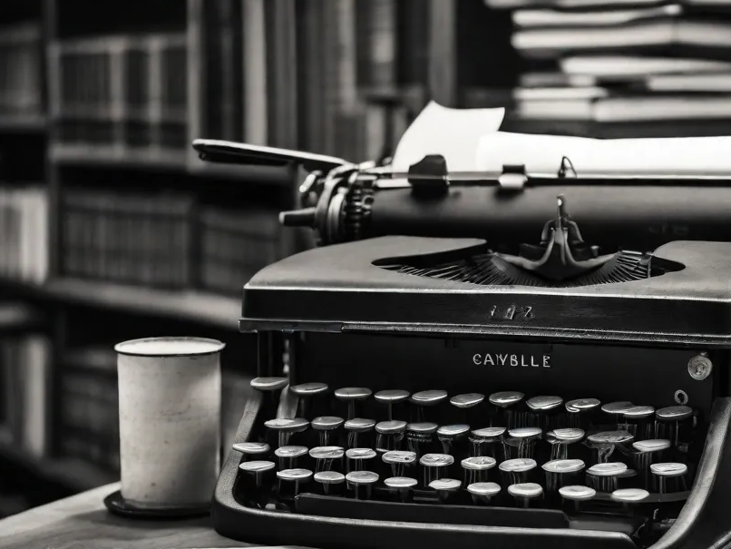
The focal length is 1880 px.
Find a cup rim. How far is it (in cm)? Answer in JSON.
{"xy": [170, 351], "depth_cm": 112.5}
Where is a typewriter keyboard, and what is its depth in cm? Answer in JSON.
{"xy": [471, 457], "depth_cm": 100.5}
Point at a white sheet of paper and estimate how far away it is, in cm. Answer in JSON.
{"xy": [640, 154], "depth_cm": 120.0}
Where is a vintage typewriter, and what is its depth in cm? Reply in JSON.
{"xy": [538, 368], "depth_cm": 104.0}
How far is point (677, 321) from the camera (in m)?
0.993
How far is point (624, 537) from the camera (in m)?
0.953
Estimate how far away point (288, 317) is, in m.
1.063
